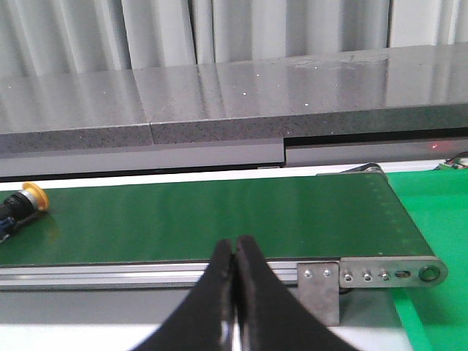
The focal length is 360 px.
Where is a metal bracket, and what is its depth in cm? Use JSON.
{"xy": [317, 277], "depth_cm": 30.2}
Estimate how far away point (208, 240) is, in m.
0.340
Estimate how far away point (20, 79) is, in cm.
113.3
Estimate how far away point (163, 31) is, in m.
1.041
